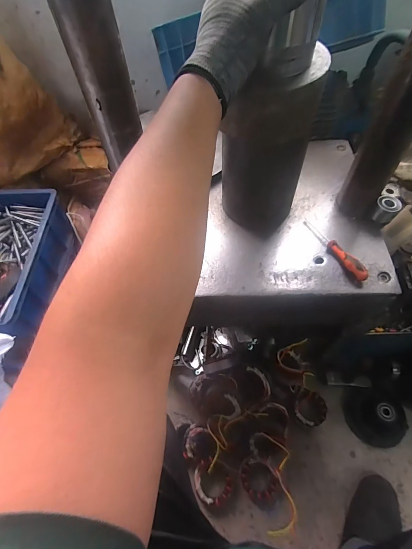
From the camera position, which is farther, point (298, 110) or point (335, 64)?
point (335, 64)

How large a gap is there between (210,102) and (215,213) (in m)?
0.31

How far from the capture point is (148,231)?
19.1 centimetres

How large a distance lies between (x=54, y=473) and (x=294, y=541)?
0.79 meters

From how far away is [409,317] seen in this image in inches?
26.47

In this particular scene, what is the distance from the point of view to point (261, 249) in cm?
54.8

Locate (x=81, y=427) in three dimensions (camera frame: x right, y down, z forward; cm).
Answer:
(-5.9, 7.2, 14.7)

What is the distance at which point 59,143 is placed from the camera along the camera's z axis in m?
0.96

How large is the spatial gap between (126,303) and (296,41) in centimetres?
35.3

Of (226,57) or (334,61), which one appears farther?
(334,61)

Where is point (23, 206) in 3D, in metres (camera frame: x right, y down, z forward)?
(-0.555, -0.207, 0.939)

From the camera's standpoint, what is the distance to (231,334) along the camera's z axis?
0.85 metres

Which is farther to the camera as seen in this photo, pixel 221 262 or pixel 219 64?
pixel 221 262

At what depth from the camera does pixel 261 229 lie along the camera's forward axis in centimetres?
56.9

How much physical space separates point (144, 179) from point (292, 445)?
30.78 inches

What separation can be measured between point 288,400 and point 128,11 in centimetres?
115.3

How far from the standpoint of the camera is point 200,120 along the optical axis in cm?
26.6

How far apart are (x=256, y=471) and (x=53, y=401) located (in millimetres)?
759

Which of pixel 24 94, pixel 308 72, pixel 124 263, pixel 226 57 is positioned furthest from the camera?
pixel 24 94

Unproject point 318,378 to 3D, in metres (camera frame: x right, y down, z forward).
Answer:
(0.297, 0.276, 0.818)

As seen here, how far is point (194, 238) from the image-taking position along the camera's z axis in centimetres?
23.0

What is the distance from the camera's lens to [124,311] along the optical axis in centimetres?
17.1

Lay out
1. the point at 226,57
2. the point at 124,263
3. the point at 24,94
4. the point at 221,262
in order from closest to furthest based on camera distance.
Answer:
the point at 124,263 → the point at 226,57 → the point at 221,262 → the point at 24,94
